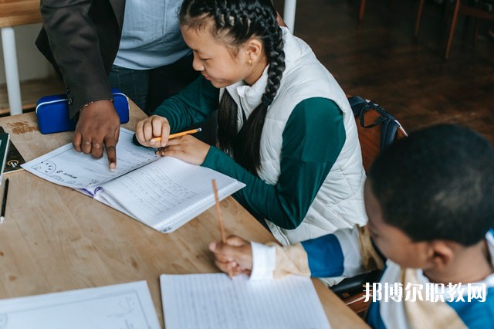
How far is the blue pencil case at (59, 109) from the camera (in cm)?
165.3
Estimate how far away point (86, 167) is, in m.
1.513
